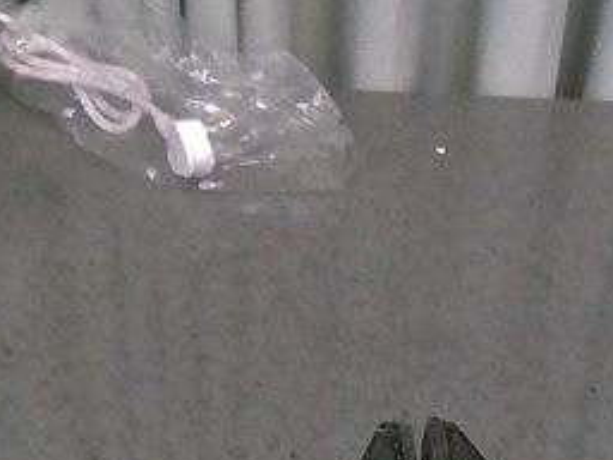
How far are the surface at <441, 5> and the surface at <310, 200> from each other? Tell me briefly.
About 20.8 cm apart.
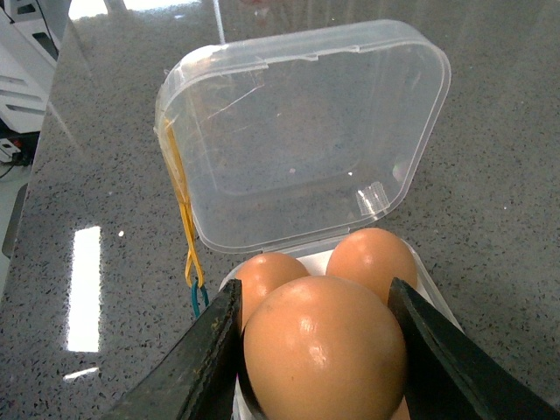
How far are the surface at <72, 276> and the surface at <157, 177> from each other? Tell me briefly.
About 9.5 cm apart.
